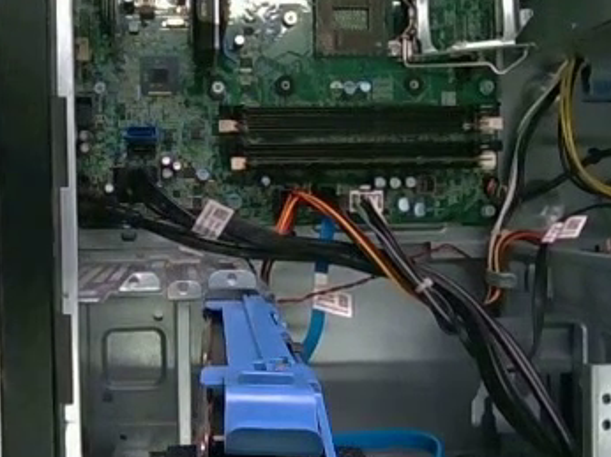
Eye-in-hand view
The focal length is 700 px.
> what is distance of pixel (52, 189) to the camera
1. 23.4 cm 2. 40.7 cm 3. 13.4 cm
1
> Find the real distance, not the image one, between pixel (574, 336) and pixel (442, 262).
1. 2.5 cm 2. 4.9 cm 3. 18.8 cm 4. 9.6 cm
4
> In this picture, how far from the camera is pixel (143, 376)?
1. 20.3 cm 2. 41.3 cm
2
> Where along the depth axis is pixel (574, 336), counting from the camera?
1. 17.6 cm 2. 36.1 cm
2
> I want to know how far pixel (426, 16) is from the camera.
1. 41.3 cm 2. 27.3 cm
1
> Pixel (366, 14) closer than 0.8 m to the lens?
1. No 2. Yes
2
